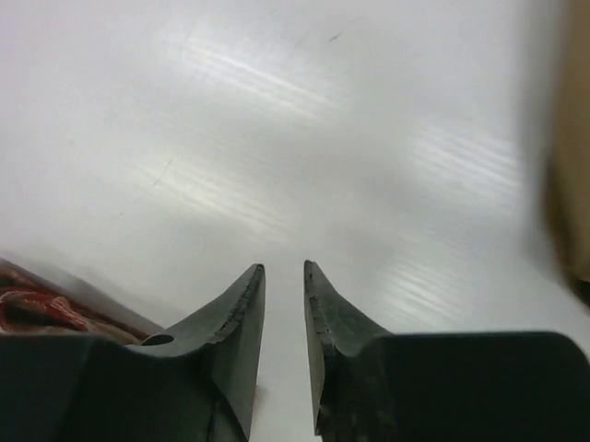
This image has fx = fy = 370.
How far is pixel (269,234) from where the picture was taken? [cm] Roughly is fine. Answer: About 24 cm.
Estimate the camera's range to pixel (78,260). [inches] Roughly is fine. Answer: About 11 in.
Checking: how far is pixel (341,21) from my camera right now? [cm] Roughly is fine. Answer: About 19 cm.
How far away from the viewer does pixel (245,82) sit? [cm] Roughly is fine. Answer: About 21 cm.
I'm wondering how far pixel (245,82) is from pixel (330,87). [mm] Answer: About 51 mm.
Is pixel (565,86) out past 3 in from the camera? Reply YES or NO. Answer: YES.
